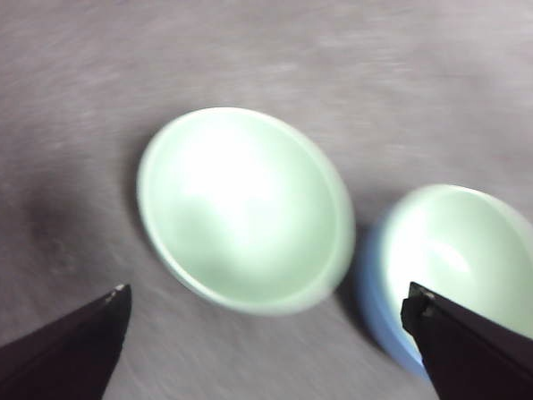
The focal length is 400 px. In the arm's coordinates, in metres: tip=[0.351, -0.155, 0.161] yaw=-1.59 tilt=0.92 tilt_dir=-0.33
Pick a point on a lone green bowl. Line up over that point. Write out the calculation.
Lone green bowl: pixel (245, 206)
Where the gripper would land: (182, 366)
Offset right in the picture ≈ 0.035 m
Offset up in the picture ≈ 0.116 m
Picture right, in the arm's axes = (cos(yaw), sin(yaw)) = (cos(-1.59), sin(-1.59)) = (-0.019, -1.000)
Picture up, in the arm's axes = (-sin(yaw), cos(yaw)) = (1.000, -0.019)
Move = offset right × picture right + offset up × picture up = 0.035 × (-0.019, -1.000) + 0.116 × (1.000, -0.019) = (0.115, -0.037) m
New position = tip + move = (0.351, -0.155) + (0.115, -0.037) = (0.466, -0.192) m
Distance to move = √(0.115² + (-0.037)²) = 0.121 m
Already lined up (within 0.02 m)? 0.121 ≥ 0.02, so no
